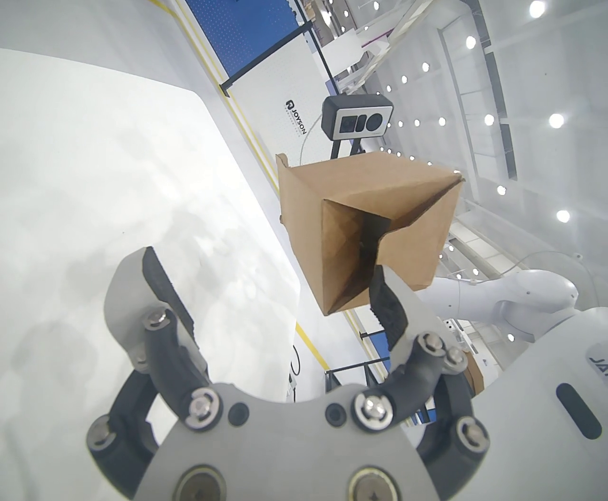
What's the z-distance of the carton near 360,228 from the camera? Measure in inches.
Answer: 5.1
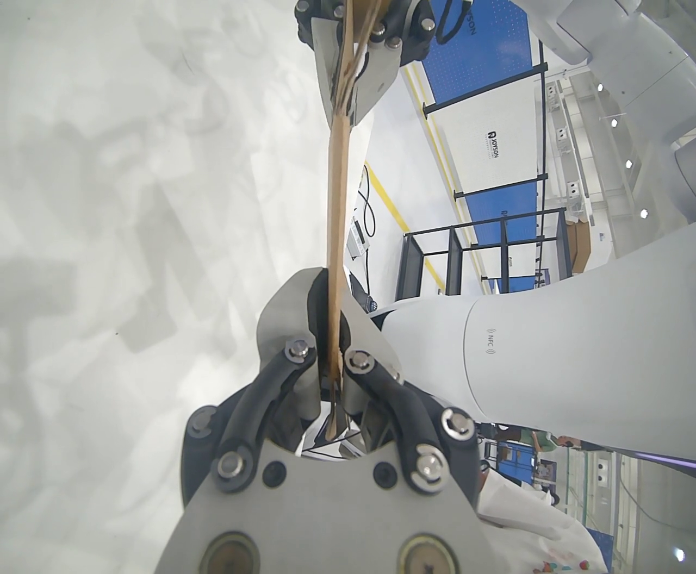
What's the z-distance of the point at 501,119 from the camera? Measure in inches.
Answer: 105.7
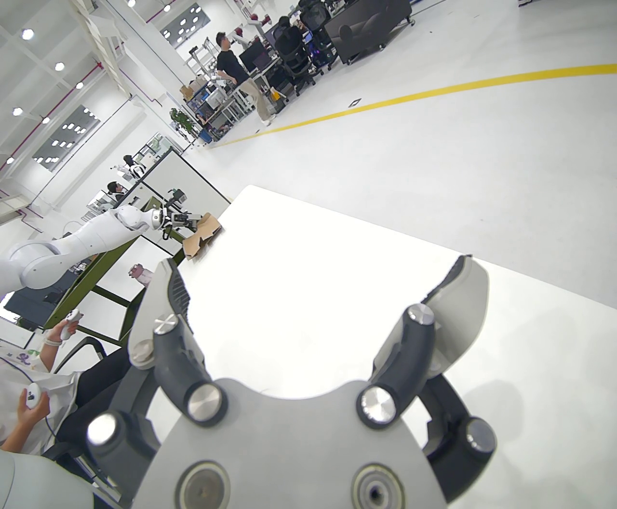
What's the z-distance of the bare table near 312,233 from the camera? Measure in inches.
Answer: 18.1
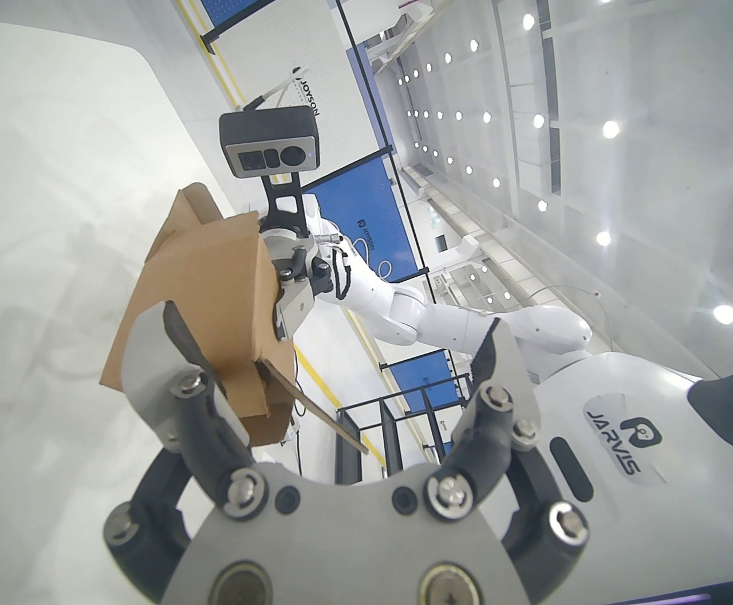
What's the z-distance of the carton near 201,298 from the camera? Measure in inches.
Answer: 5.5
